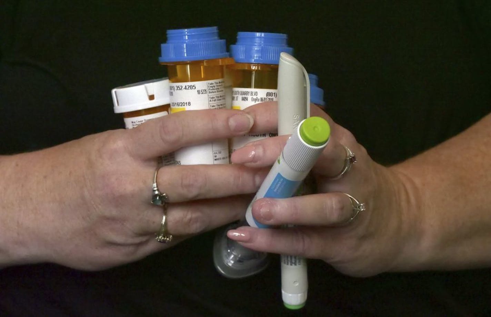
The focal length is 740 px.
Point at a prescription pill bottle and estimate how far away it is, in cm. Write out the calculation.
Pixel: (197, 83)
Edge pixels: (192, 28), (204, 163)
Apparent size = √((204 − 192)² + (163 − 28)²) = 136 px
Real size ≈ 8.6 cm
Depth = focal length × real size ÷ apparent size = 740 × 8.6 ÷ 136 = 46.8 cm
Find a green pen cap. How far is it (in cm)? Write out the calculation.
Pixel: (315, 131)
Edge pixels: (300, 129), (330, 133)
Apparent size = √((330 − 300)² + (133 − 129)²) = 30 px
Real size ≈ 1.7 cm
Depth = focal length × real size ÷ apparent size = 740 × 1.7 ÷ 30 = 41.9 cm
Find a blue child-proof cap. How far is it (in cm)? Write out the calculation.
Pixel: (193, 45)
Edge pixels: (160, 47), (224, 42)
Apparent size = √((224 − 160)² + (47 − 42)²) = 64 px
Real size ≈ 4.1 cm
Depth = focal length × real size ÷ apparent size = 740 × 4.1 ÷ 64 = 47.4 cm
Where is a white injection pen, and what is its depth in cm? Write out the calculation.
Pixel: (286, 126)
Edge pixels: (289, 55), (293, 308)
Apparent size = √((293 − 289)² + (308 − 55)²) = 253 px
Real size ≈ 15.4 cm
Depth = focal length × real size ÷ apparent size = 740 × 15.4 ÷ 253 = 45.0 cm
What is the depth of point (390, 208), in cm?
52.0
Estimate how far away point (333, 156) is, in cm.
45.5
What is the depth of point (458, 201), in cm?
55.5
